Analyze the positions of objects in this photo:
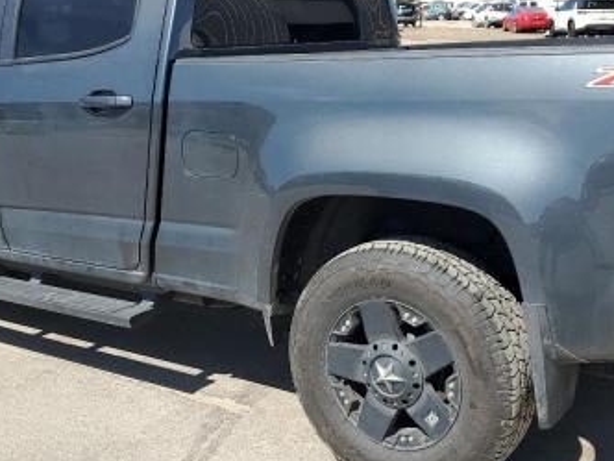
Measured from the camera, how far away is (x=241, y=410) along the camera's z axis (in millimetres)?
4116

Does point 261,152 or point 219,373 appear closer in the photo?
point 261,152

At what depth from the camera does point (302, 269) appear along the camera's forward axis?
370 centimetres

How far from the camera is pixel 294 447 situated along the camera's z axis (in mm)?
3755

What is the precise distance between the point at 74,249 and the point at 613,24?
3654 cm

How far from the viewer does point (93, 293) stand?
4405mm

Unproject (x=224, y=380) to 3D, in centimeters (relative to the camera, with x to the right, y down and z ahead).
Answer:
(-39, 70, 446)

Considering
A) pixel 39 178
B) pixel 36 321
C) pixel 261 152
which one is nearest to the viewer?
pixel 261 152

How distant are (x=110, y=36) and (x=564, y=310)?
2170 mm

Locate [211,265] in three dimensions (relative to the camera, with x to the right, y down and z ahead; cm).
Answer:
(-37, 14, 367)

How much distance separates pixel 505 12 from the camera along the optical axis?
58.6 m

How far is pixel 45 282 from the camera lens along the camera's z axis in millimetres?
4601

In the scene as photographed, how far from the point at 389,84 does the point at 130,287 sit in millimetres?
1530

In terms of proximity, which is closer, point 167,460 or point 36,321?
point 167,460

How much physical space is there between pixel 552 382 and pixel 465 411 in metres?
0.30

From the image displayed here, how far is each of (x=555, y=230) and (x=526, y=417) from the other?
2.27ft

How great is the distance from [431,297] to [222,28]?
1.60 meters

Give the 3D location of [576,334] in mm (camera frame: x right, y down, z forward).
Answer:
(812, 313, 2876)

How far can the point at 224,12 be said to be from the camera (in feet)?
13.2

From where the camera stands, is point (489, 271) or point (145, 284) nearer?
point (489, 271)

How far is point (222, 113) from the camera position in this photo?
11.5 ft

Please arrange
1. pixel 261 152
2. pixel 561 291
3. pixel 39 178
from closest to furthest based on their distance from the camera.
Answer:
pixel 561 291 < pixel 261 152 < pixel 39 178

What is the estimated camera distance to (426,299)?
3102mm
